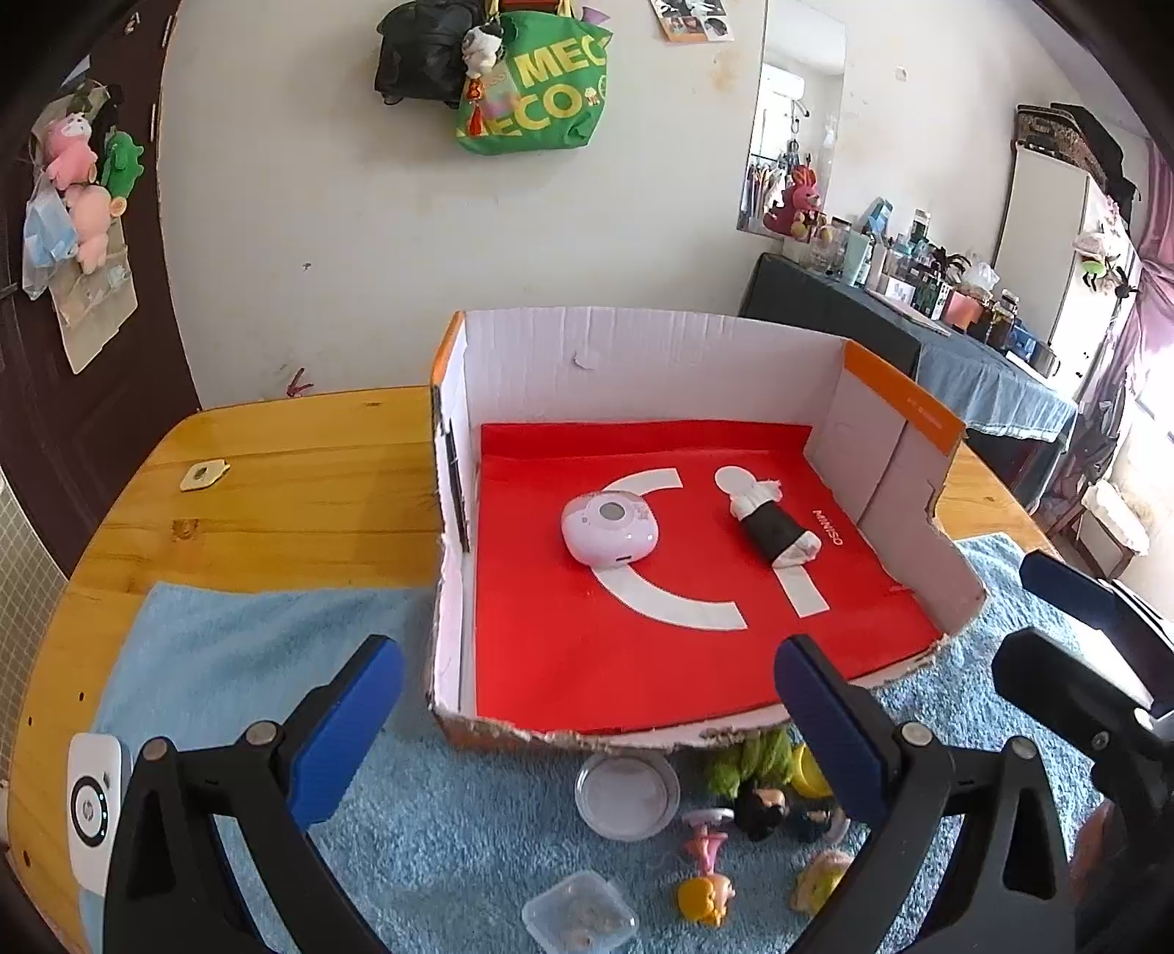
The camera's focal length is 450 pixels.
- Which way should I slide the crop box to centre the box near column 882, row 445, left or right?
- right
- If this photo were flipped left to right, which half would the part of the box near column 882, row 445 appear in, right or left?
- left
